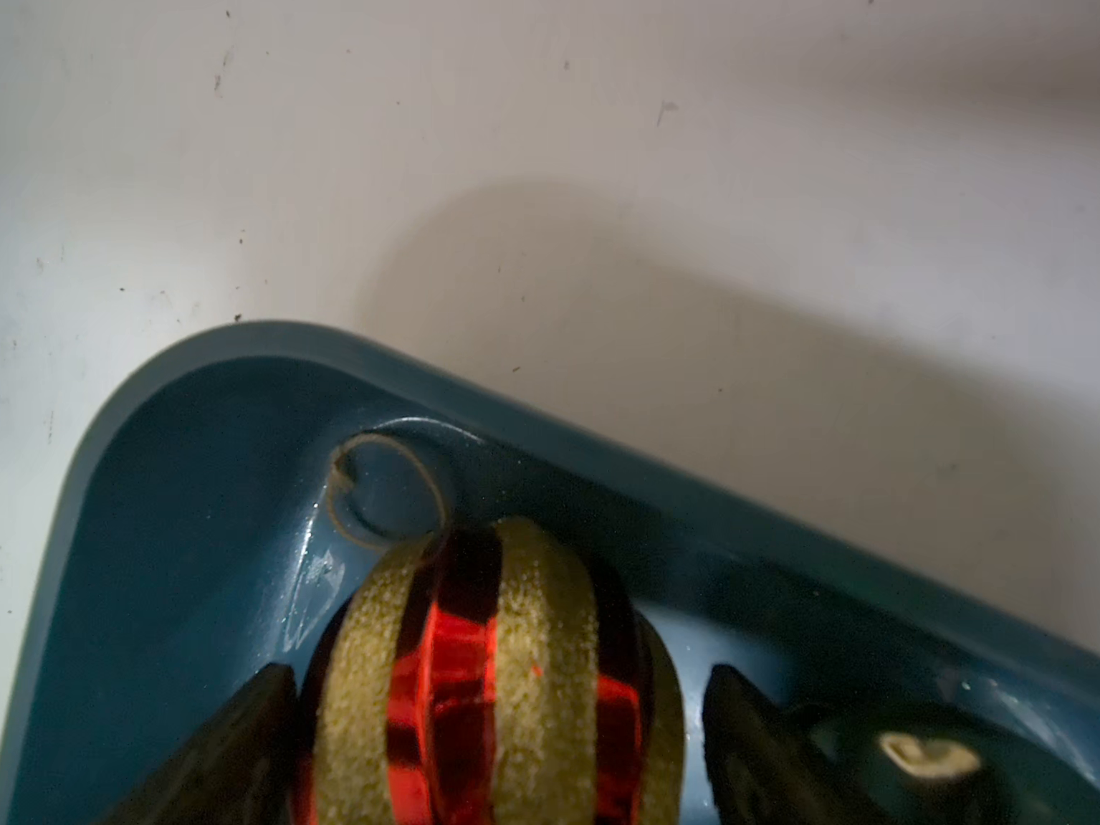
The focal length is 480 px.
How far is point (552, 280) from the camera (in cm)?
13.1
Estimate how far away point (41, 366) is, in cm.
17.3
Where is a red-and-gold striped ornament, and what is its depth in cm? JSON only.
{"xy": [494, 699], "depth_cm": 7.3}
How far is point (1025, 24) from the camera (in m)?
0.104
